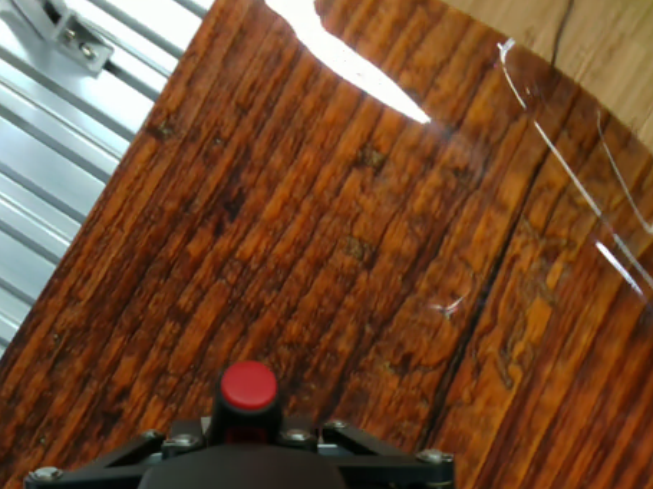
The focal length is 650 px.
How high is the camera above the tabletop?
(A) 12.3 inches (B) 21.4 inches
B
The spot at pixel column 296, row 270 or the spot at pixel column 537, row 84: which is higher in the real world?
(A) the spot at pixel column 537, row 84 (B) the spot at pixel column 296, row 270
A
